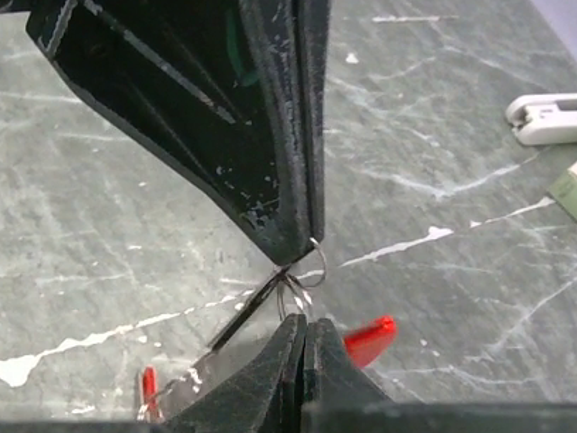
Point column 498, row 345 is at a depth of 37.0 cm.
Comparing point column 26, row 159 with point column 341, row 98, the nearer to the camera is point column 26, row 159.
Measured from the camera, point column 136, row 23 is 13.9 cm away.
The depth of point column 2, row 159 is 35.5 cm.
The camera sees point column 350, row 194 at a depth of 41.0 cm.
Seen from the camera, point column 263, row 327 lies at a depth of 33.6 cm.
In the real scene, point column 341, row 98 and point column 263, row 327 are separated by 21.5 cm, point to point.
